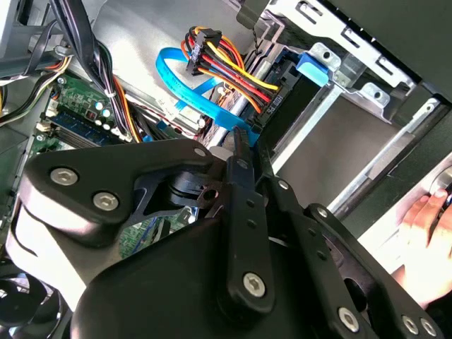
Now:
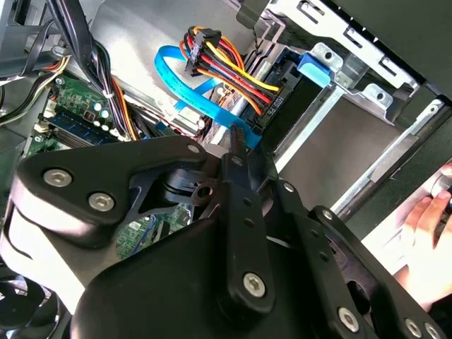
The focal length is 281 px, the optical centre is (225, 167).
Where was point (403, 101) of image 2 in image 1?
[400, 100]
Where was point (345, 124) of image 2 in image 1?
[343, 123]
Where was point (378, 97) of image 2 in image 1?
[376, 96]
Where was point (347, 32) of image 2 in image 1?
[344, 33]
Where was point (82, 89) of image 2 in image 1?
[84, 88]
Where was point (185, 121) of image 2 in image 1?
[185, 121]
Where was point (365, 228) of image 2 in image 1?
[362, 225]
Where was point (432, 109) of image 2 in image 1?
[428, 108]
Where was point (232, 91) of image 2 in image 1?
[232, 90]
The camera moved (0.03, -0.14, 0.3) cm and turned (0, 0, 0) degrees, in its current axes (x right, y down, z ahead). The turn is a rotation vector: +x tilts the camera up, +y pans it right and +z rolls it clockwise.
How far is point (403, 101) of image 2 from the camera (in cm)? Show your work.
Same point in image 1: (400, 100)
Lens distortion: small
Without the rotation = (400, 100) rotated by (0, 0, 0) degrees = (400, 100)
Shift in x = 400 − 403 = -3 px, too small to triangulate
Depth ≈ 13.8 cm
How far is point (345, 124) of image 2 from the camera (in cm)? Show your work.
Same point in image 1: (343, 123)
Lens distortion: small
Without the rotation = (343, 123) rotated by (0, 0, 0) degrees = (343, 123)
Shift in x = 343 − 345 = -2 px, too small to triangulate
Depth ≈ 23.5 cm
